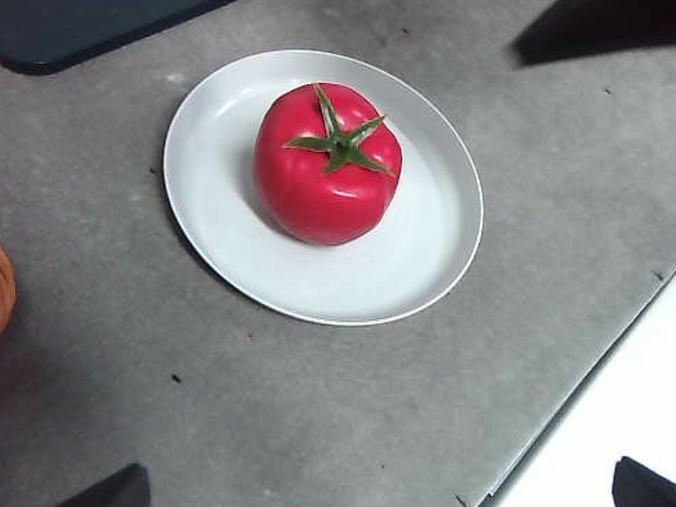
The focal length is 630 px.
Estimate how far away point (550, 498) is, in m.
0.347
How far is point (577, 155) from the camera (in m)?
0.460
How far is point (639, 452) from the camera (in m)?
0.376
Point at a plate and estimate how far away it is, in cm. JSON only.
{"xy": [209, 174], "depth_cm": 35.7}
